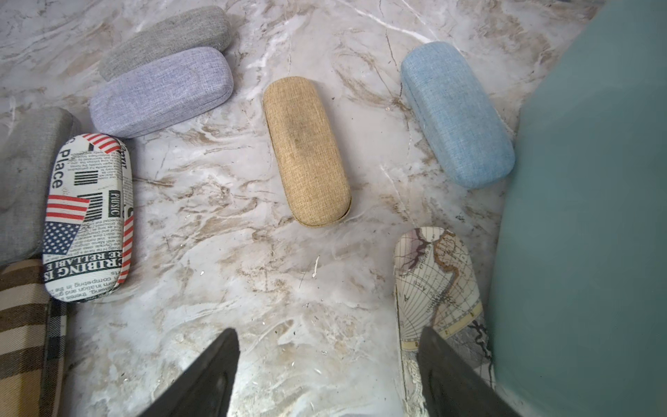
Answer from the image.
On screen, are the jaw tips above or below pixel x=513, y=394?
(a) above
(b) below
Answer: a
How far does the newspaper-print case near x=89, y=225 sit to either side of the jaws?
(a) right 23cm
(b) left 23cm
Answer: b
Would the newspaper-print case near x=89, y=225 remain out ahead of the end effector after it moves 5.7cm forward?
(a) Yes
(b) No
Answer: a
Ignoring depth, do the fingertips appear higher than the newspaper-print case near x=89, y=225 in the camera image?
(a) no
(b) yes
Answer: a
